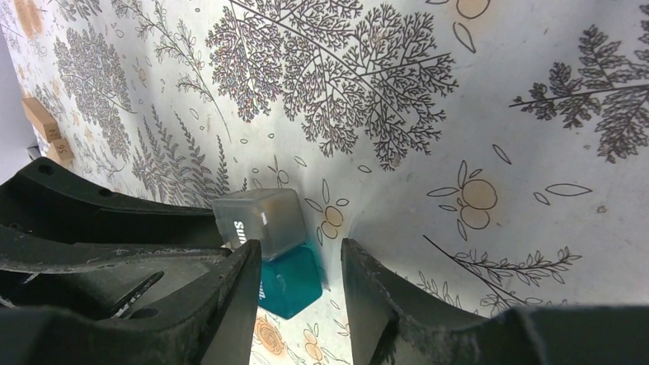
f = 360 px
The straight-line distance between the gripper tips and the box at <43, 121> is 410 millimetres.
